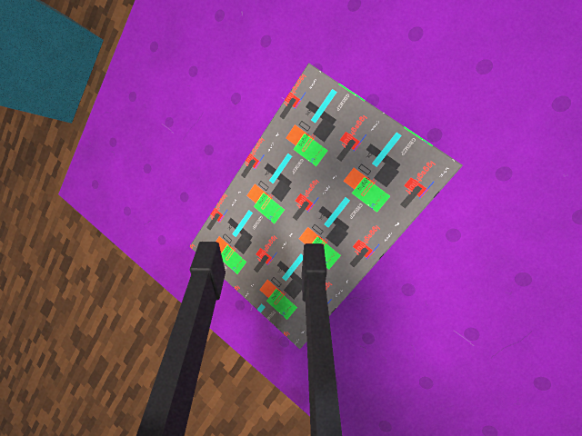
Please tell me the depth of the point at (55, 152) as seen from the camera. In centimeters, please.
121.7cm.

How far does the camera sit from the box at pixel (320, 195) in centimeters?
19.1cm.

Estimate the camera's range to the point at (119, 324). In centimeters, please.
117.9cm.

